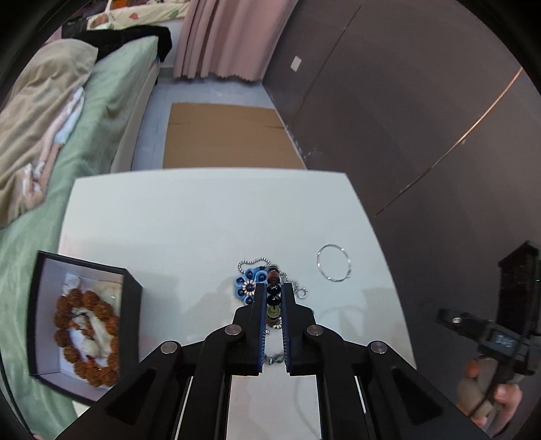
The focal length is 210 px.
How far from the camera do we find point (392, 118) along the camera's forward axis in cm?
53.4

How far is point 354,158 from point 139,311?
81.8 cm

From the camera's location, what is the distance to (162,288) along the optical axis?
0.179 metres

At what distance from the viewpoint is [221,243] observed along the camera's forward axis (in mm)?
222

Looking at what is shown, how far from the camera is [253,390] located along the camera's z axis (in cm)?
16.0

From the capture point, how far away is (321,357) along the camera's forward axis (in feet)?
0.209

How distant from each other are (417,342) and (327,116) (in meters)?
0.983

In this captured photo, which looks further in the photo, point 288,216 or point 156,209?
point 288,216

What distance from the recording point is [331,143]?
0.834 meters

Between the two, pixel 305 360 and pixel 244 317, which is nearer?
pixel 305 360

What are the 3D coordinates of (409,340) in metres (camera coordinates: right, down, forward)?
(0.208, 0.159, 0.235)

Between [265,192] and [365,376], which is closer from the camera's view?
[365,376]

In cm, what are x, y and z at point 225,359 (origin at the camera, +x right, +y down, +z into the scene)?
(-1.6, 4.3, 6.1)

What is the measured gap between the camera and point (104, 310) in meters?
0.130

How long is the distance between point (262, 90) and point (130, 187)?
154.7cm

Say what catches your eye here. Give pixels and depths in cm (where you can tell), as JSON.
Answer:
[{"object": "white tabletop", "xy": [202, 219], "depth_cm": 22.7}, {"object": "small silver ring clasp", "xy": [301, 292]}, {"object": "silver bangle", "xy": [333, 262]}, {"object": "black box", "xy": [85, 322]}, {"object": "brown seed-bead bracelet", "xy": [87, 338]}, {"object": "bead bracelet", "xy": [273, 294]}]

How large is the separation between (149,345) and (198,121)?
3.612 ft

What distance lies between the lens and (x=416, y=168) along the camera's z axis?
1.634ft
